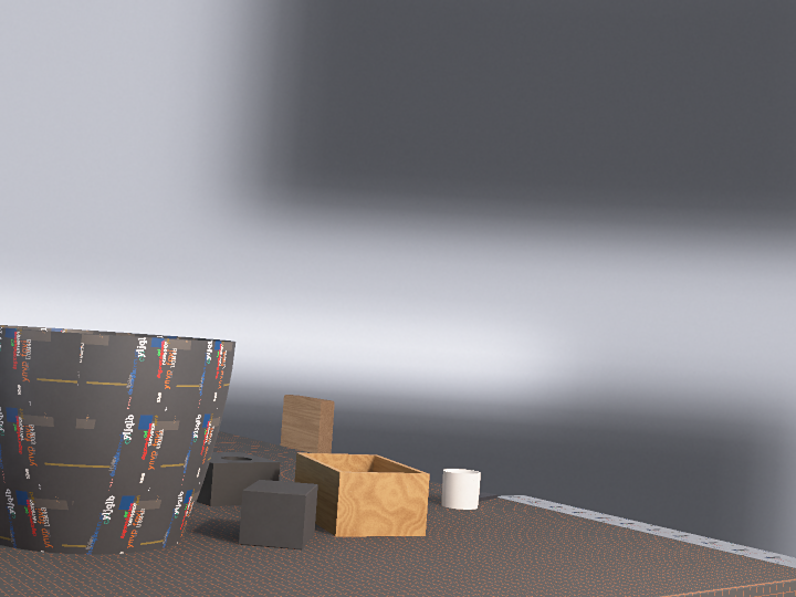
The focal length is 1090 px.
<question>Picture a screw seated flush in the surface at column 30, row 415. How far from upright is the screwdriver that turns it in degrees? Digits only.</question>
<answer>81</answer>
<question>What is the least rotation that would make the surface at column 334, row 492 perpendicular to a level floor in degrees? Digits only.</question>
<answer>1</answer>
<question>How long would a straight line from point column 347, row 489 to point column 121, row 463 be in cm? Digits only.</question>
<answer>24.6</answer>
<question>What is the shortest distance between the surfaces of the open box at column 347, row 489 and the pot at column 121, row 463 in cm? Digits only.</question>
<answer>12.5</answer>
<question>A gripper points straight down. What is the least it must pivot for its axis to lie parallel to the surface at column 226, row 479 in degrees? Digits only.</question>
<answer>0</answer>
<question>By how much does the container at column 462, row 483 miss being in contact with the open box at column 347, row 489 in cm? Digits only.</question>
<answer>10.0</answer>
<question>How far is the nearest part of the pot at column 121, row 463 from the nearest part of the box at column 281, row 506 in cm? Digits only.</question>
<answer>3.7</answer>
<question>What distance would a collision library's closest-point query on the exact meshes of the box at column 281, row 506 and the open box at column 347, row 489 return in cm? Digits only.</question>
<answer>2.0</answer>
